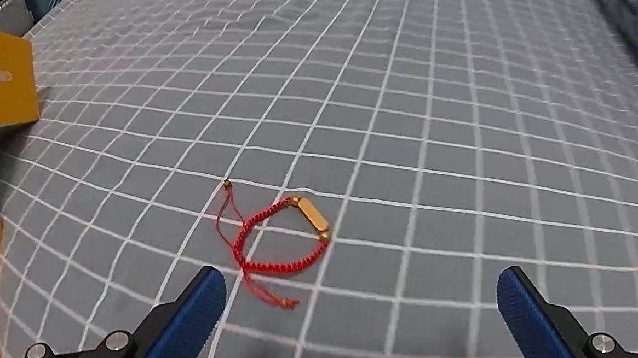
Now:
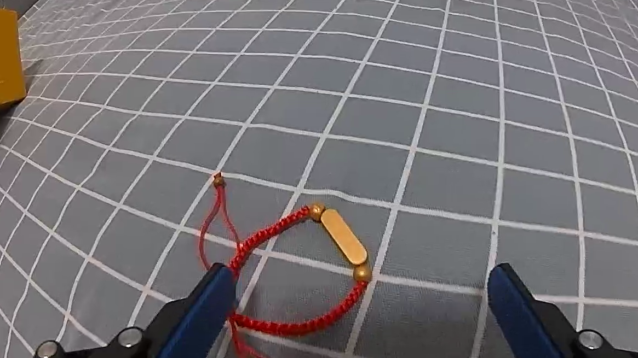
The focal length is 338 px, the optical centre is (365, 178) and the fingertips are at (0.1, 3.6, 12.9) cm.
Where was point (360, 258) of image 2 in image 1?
[323, 227]
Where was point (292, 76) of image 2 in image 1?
[274, 112]
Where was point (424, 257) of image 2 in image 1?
[366, 227]
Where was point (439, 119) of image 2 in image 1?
[379, 141]
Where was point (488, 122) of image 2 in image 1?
[414, 142]
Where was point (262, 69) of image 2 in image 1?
[251, 106]
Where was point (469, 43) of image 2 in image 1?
[407, 83]
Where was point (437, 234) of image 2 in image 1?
[374, 213]
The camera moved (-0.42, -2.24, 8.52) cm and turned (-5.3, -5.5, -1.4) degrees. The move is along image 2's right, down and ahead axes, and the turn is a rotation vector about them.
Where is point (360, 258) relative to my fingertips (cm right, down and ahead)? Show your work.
Match in image 1: (323, 227)
Lens distortion: small
With the camera's turn undone = (323, 227) rotated by (5.3, 5.5, 1.4) degrees = (355, 195)
Disparity in y = 195 − 258 = -63 px
Pixels from centre = 195 − 178 = 17 px
Depth = (focal length × move down − pixels from centre × move ahead) / disparity = (338 × (-2.24) − 17 × 8.52) / (-63) = (-757.12 − 144.84) / (-63) = -901.96 / (-63) = 14.3 cm
Right of the camera = (x − centre x) × depth / focal length = (360 − 365) × 14.3 / 338 = -0.2 cm
Down from the camera = (y − centre y) × depth / focal length = (258 − 178) × 14.3 / 338 = 3.4 cm
Offset = (right, down, depth) − fingertips = (-0.2, 3.4, 14.3) − (0.1, 3.6, 12.9) = (-0.3, -0.2, 1.4) cm
Between the fingers? maybe
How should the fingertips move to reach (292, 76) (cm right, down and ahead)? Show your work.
Match in image 1: (274, 112)
Lens distortion: small
With the camera's turn undone = (274, 112) rotated by (5.3, 5.5, 1.4) degrees = (308, 79)
Disparity in x = 308 − 292 = 16 px
Pixels from centre = 308 − 365 = -57 px
Depth = (focal length × move right − pixels from centre × move ahead) / disparity = (338 × (-0.42) − (-57) × 8.52) / 16 = (-141.96 − (-485.64)) / 16 = 343.68 / 16 = 21.5 cm
Right of the camera ≈ -4.9 cm
Down from the camera ≈ -6.8 cm
Offset = (right, down, depth) − fingertips = (-4.9, -6.8, 21.5) − (0.1, 3.6, 12.9) = (-5.0, -10.4, 8.6) cm
Between the fingers? no
